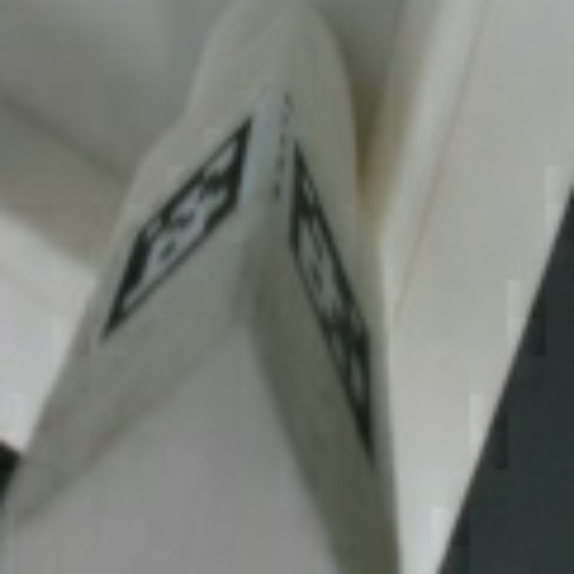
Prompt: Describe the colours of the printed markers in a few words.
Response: black and white

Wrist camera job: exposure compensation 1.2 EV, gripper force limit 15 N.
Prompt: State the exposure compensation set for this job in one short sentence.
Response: The exposure compensation is set to 1.2 EV.

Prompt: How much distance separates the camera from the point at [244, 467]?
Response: The camera sees the point at [244, 467] at a depth of 6.6 centimetres.

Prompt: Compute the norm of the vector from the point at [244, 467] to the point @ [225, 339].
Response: The point at [244, 467] and the point @ [225, 339] sit about 0.7 centimetres from each other.

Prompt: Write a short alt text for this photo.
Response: Blurry close-up of a pale, marked object

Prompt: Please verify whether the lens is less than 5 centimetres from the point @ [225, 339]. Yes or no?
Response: no

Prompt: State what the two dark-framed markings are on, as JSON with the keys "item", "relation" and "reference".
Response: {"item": "two dark-framed markings", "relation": "on", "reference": "pale angled object"}

